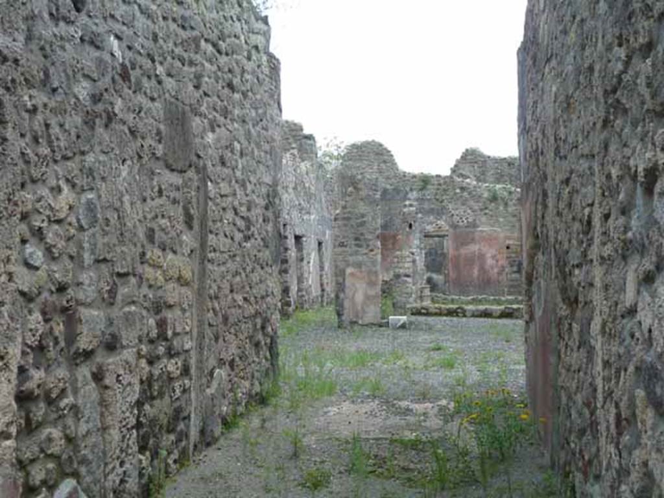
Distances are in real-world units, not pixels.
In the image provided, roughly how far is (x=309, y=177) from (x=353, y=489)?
15.5m

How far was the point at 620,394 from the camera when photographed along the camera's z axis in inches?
97.0

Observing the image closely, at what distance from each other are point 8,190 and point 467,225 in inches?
807

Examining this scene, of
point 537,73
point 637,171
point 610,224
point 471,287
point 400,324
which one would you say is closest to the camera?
point 637,171

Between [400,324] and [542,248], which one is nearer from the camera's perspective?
[542,248]

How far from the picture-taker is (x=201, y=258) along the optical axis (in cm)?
509

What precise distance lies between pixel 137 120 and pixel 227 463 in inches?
84.5

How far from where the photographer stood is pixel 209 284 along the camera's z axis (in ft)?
17.2

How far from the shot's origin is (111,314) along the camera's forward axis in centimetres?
367

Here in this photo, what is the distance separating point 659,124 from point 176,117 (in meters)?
3.22

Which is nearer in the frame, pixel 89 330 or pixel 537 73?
pixel 89 330

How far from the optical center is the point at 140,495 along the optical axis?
3967mm

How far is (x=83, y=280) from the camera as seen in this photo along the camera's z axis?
3387mm

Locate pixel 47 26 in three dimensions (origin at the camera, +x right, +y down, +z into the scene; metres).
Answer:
(-1.14, -0.89, 3.12)

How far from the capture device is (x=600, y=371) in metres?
2.90

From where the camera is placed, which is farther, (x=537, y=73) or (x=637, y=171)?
(x=537, y=73)

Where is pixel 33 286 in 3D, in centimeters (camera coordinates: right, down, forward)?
(-113, 14, 295)

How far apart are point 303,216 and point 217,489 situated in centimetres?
1433

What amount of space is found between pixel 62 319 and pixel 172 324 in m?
1.35

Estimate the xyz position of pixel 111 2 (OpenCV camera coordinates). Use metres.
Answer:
(-1.06, -1.19, 3.77)

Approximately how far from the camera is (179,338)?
15.3 feet

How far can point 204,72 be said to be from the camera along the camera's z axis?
5188mm

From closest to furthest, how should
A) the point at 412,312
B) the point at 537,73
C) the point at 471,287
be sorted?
the point at 537,73 < the point at 412,312 < the point at 471,287
